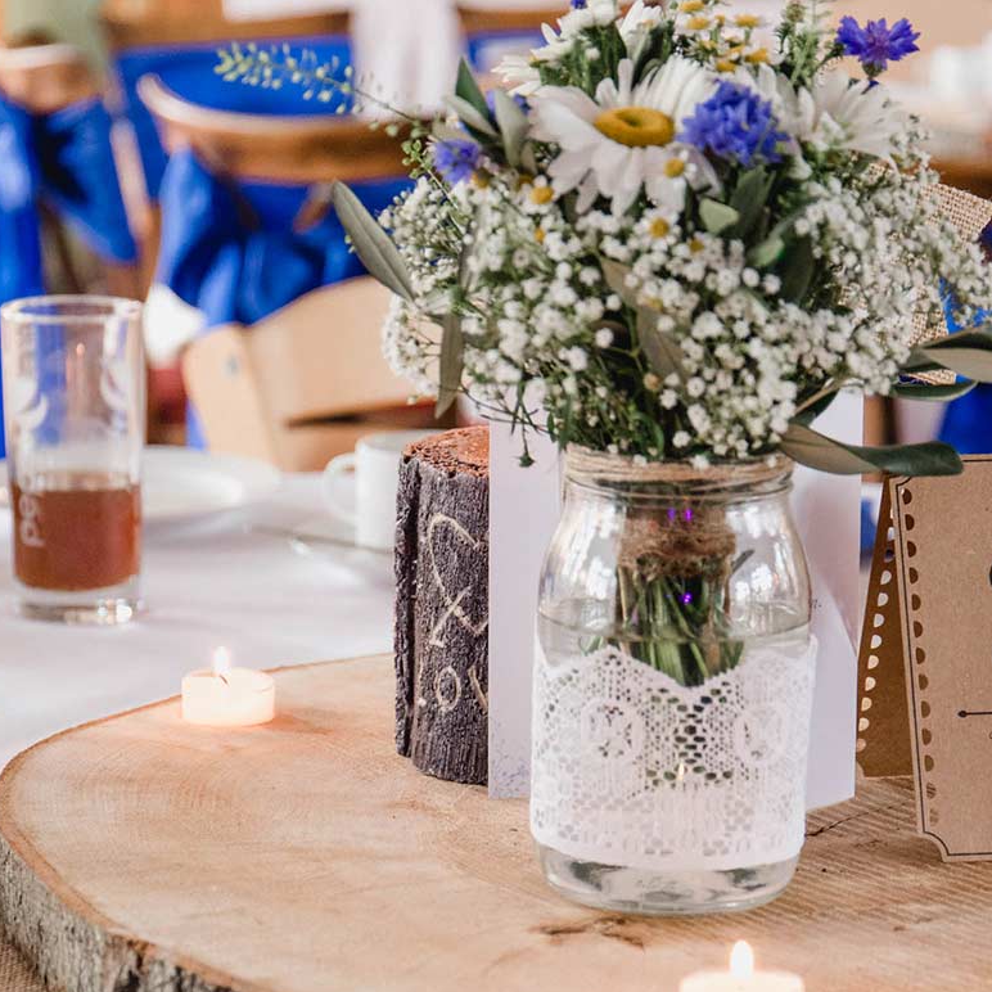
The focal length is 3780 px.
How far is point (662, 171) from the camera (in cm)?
120.2
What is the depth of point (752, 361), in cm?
121.9
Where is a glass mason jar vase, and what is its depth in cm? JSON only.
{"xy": [668, 685], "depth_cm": 126.7}
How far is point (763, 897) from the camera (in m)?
1.309
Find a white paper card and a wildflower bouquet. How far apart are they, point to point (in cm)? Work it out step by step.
White paper card: pixel (527, 559), depth ≈ 139.9 cm
Wildflower bouquet: pixel (682, 237), depth ≈ 120.7 cm
Offset across the image ≈ 11.2 cm
Depth offset = 139.9 - 120.7 = 19.2 cm
Total distance = √(offset across the image² + depth offset²) = √(11.2² + 19.2²) = 22.2 cm
